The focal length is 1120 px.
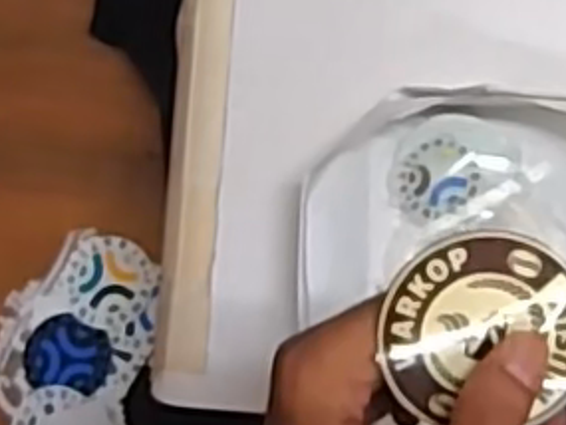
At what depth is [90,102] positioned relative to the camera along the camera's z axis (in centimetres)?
75.8

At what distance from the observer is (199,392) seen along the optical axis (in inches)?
22.57

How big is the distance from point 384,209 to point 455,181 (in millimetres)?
38

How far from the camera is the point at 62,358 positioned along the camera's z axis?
739mm

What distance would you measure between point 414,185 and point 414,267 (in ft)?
0.704

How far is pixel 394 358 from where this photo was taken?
35.2cm

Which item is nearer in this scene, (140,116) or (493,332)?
(493,332)

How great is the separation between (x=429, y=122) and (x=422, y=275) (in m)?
0.230

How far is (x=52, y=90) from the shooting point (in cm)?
75.6

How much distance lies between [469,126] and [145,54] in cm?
27.9

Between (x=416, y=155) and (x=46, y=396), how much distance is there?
318 mm

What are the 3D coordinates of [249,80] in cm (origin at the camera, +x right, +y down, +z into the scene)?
(-1.7, -6.8, 58.2)

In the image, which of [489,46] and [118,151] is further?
[118,151]

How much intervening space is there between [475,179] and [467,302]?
0.218 metres

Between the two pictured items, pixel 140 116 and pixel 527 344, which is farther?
pixel 140 116

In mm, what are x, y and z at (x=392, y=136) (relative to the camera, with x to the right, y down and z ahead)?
(55, -39, 564)

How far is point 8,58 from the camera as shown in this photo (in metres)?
0.752

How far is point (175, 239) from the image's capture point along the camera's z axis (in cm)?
58.9

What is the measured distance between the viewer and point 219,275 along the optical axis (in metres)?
0.574

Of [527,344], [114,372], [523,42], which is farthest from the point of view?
[114,372]

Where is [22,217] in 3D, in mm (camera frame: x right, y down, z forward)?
(-173, 3, 756)

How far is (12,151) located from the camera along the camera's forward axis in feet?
2.470

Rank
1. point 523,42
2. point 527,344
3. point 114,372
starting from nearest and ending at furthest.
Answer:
point 527,344 < point 523,42 < point 114,372
